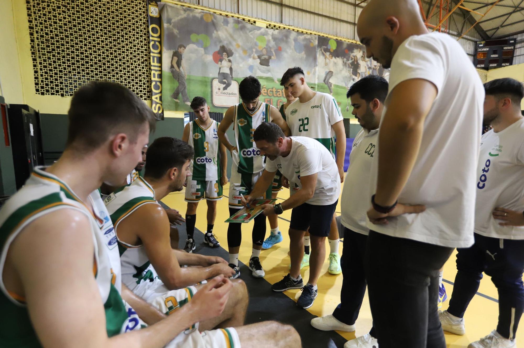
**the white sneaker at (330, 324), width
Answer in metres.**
0.10 m

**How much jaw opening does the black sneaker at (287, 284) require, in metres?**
0.12 m

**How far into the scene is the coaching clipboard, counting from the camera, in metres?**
2.43 m

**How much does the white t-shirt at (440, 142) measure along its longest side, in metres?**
0.73 m

